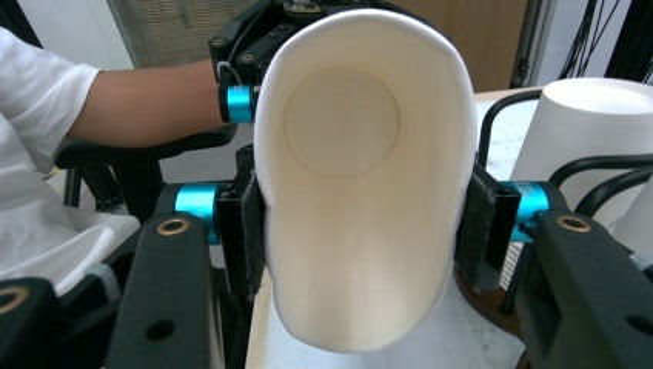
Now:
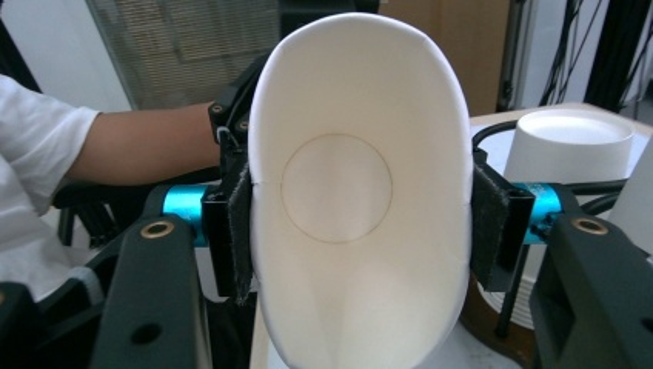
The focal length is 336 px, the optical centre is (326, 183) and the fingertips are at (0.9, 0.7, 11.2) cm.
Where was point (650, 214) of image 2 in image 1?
out of view
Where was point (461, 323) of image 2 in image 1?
[465, 299]
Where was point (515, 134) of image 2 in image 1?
[538, 102]
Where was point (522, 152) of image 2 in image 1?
[546, 122]
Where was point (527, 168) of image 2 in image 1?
[551, 138]
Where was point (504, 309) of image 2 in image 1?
[510, 287]
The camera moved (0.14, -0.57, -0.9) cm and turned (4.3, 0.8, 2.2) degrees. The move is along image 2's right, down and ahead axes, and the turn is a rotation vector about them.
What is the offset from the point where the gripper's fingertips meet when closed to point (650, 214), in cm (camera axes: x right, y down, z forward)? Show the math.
Match in image 1: out of view, so can't triangulate
Depth ≈ 10.6 cm
Right of the camera = (x − centre x) × depth / focal length = (650 − 326) × 10.6 / 336 = 10.2 cm
Down from the camera = (y − centre y) × depth / focal length = (214 − 183) × 10.6 / 336 = 1.0 cm
Offset = (right, down, depth) − fingertips = (10.2, 1.0, 10.6) − (0.9, 0.7, 11.2) = (9.3, 0.3, -0.6) cm
Between the fingers? no
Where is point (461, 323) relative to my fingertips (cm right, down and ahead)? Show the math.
Match in image 1: (465, 299)
Lens distortion: small
With the camera's turn undone = (465, 299) rotated by (-4.3, -0.8, -2.2) degrees = (468, 322)
Shift in x = 468 − 461 = 7 px, too small to triangulate
Depth ≈ 24.8 cm
Right of the camera = (x − centre x) × depth / focal length = (461 − 326) × 24.8 / 336 = 10.0 cm
Down from the camera = (y − centre y) × depth / focal length = (323 − 183) × 24.8 / 336 = 10.3 cm
Offset = (right, down, depth) − fingertips = (10.0, 10.3, 24.8) − (0.9, 0.7, 11.2) = (9.1, 9.6, 13.6) cm
Between the fingers? no
